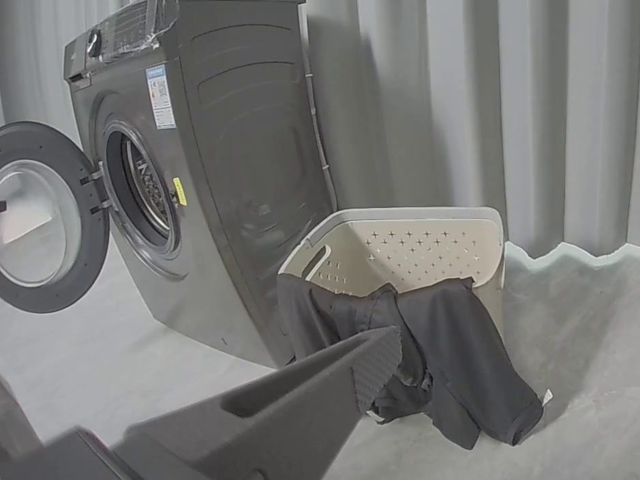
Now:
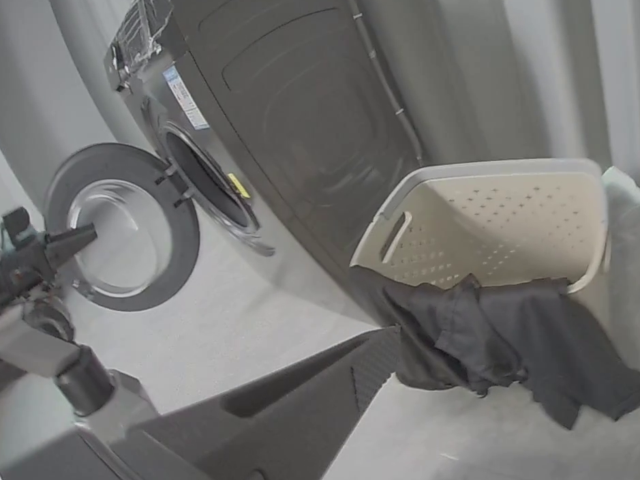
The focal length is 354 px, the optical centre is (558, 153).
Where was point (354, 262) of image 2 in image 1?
[281, 273]
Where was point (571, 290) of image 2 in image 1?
[476, 285]
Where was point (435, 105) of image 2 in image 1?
[355, 169]
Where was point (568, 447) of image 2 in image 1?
[468, 473]
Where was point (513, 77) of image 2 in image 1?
[428, 152]
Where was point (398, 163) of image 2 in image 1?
[317, 213]
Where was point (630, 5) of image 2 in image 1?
[531, 100]
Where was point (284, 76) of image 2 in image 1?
[243, 106]
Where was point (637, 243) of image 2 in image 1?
[529, 301]
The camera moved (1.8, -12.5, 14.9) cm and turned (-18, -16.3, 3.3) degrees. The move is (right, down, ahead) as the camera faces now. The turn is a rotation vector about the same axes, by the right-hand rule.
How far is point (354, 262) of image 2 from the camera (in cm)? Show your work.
Match in image 1: (281, 273)
Lens distortion: too large to triangulate
Estimated depth ≈ 49.4 cm
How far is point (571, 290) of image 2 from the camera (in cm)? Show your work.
Match in image 1: (476, 285)
Lens distortion: too large to triangulate
Estimated depth ≈ 39.2 cm
